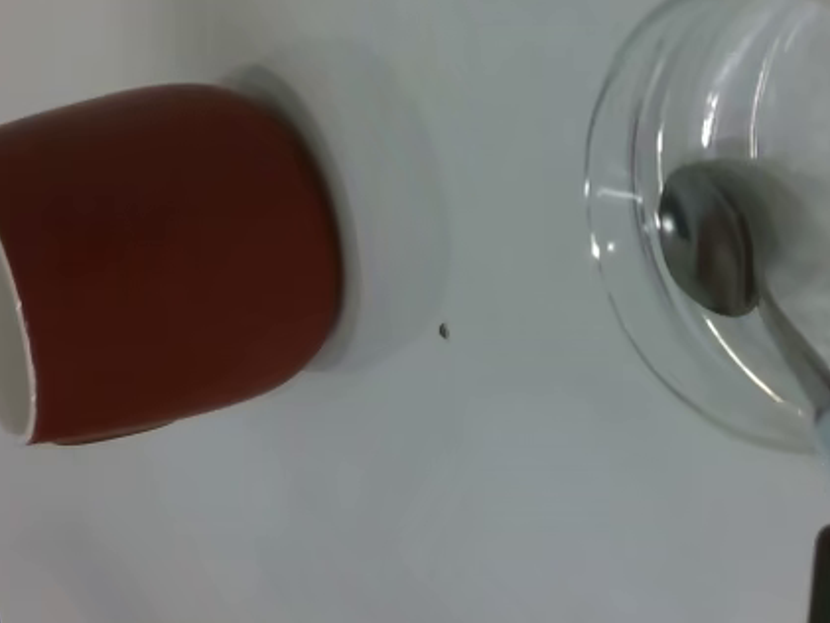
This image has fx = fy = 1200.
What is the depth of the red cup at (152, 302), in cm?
31.8
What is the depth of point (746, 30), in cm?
20.4
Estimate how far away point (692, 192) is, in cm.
21.3
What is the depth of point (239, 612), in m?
0.473
